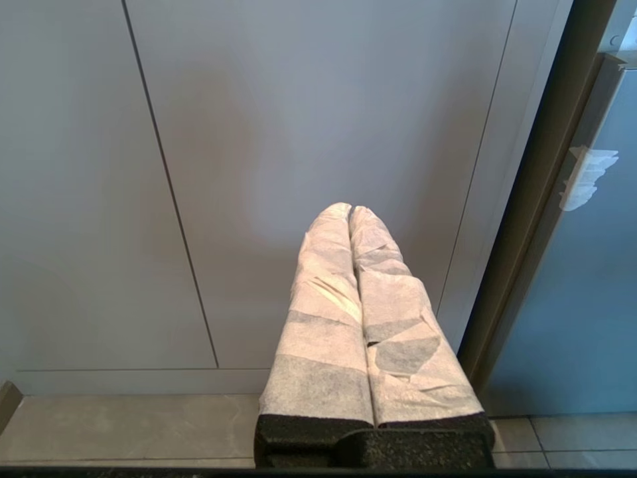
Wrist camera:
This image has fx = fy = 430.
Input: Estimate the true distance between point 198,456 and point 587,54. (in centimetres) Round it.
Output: 96 centimetres
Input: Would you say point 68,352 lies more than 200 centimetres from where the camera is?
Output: No
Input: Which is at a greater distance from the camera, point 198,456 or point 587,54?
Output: Point 198,456
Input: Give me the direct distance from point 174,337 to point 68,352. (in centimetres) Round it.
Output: 23 centimetres
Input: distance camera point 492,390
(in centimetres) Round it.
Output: 87 centimetres
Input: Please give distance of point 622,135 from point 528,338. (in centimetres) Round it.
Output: 38 centimetres
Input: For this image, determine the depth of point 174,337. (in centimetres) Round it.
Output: 86 centimetres
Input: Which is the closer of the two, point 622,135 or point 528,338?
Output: Point 622,135
